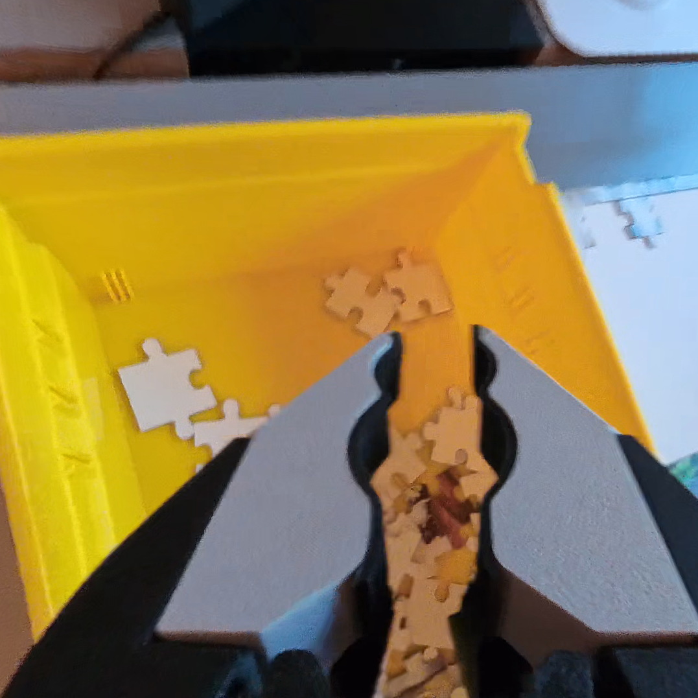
Is point column 581, row 697 or point column 1, row 438 the nearer one? -> The nearer to the camera, of point column 581, row 697 and point column 1, row 438, is point column 581, row 697.
Is point column 611, row 689 or point column 58, row 146 the nearer one? -> The nearer to the camera, of point column 611, row 689 and point column 58, row 146, is point column 611, row 689.
Is point column 663, row 556 or point column 255, row 157 the nearer one? -> The nearer to the camera, of point column 663, row 556 and point column 255, row 157, is point column 663, row 556.
How far away from the viewer does point column 682, row 45 sit (cm)? No need to be exact. -> From the lens, point column 682, row 45 is about 42cm away.
